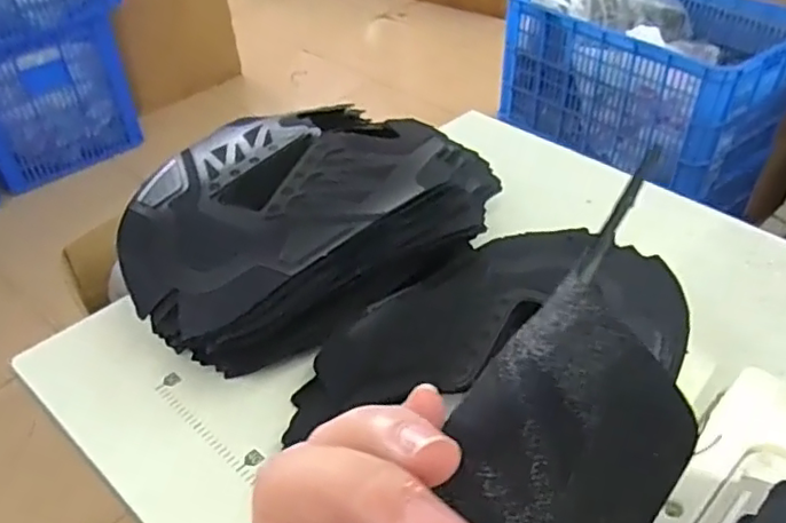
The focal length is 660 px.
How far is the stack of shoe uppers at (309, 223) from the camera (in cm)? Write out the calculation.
Edge pixels: (139, 318), (431, 126)
Real size ≈ 27.5 cm
Size in the image = √((431 - 139)² + (318 - 126)²) = 349 px
Distance = focal length · real size / size in the image = 660 · 27.5 / 349 = 52.0 cm
